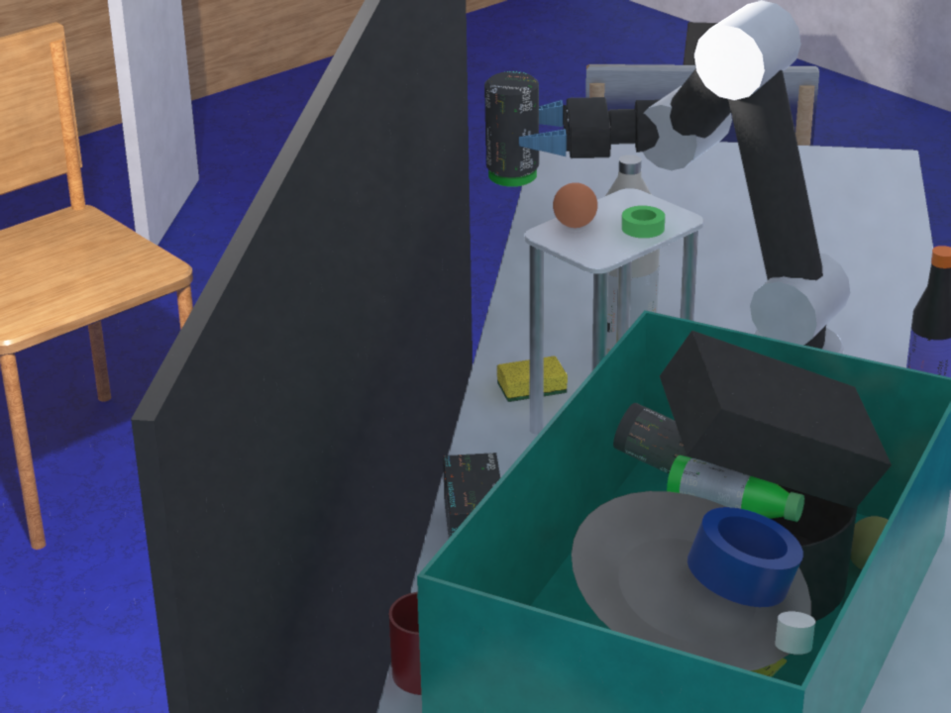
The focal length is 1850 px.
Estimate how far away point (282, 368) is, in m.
2.01
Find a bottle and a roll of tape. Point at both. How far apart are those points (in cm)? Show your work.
Bottle: pixel (733, 489), depth ≈ 204.4 cm
Roll of tape: pixel (643, 222), depth ≈ 230.3 cm
Offset across the image ≈ 32.3 cm
Depth offset = 230.3 - 204.4 = 25.9 cm
Total distance = √(offset across the image² + depth offset²) = √(32.3² + 25.9²) = 41.4 cm
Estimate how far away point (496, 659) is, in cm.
184.6
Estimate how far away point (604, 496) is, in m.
2.31
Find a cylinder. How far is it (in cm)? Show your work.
Pixel: (794, 633)
Edge pixels: (792, 652), (797, 612)
Size in the image = √((797 - 792)² + (652 - 612)²) = 40 px
True size ≈ 4.1 cm
Depth = focal length × true size / size in the image = 1850 × 4.1 / 40 = 189.6 cm
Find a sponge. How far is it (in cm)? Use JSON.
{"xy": [519, 378], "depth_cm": 253.2}
